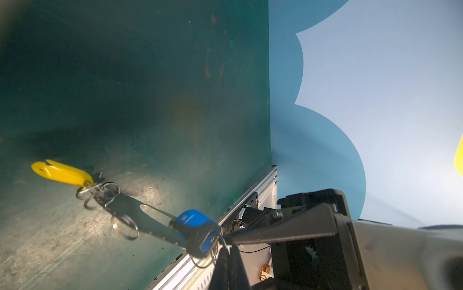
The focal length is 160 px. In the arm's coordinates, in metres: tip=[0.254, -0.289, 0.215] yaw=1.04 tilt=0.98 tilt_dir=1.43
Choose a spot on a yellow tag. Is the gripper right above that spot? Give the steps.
Yellow tag: at (57, 171)
Where the gripper would land: (99, 191)
Error right in the image ≈ -0.037 m
Error up in the image ≈ 0.032 m
Image right, in the arm's axes = (cos(yaw), sin(yaw)) = (cos(1.04), sin(1.04)) = (0.506, 0.862)
Image up, in the arm's axes = (-sin(yaw), cos(yaw)) = (-0.862, 0.506)
Move = error right * image right + error up * image up = -0.037 * (0.506, 0.862) + 0.032 * (-0.862, 0.506) = (-0.046, -0.016) m
New position = tip + move = (0.254, -0.289) + (-0.046, -0.016) = (0.208, -0.305) m
Distance to move = sqrt((-0.046)^2 + (-0.016)^2) = 0.049 m
Lined up (within 0.02 m)? 0.049 >= 0.02, so no
